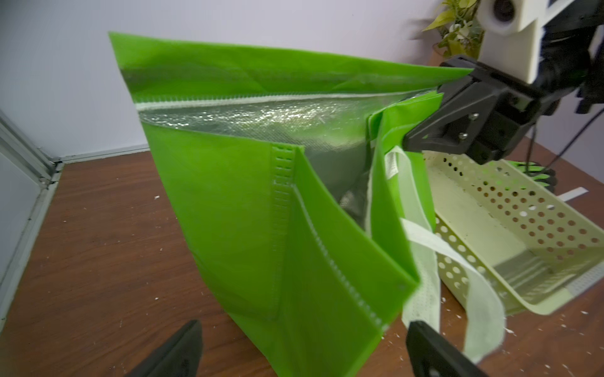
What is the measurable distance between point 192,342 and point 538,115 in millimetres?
298

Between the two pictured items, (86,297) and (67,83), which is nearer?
(86,297)

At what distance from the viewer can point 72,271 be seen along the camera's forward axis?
11.47 inches

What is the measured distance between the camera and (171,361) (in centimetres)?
7.1

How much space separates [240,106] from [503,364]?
40.5 centimetres

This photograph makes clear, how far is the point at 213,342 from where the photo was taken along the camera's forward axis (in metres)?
0.251

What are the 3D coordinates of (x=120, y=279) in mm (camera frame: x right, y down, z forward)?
(-248, 98, 289)

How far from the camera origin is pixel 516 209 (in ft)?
1.235

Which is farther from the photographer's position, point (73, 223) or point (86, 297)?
point (73, 223)

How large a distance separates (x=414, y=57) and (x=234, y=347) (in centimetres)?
73.5

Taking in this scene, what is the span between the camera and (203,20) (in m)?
0.382

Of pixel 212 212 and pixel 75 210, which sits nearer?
pixel 212 212

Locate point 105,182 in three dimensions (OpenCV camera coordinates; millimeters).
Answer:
(-367, -36, 394)

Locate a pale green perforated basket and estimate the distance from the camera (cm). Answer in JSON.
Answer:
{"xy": [490, 196], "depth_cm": 40.6}

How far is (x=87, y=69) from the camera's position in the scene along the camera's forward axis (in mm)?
370

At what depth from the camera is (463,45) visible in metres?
0.446

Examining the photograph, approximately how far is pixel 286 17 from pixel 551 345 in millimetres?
655

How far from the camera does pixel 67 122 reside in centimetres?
40.8
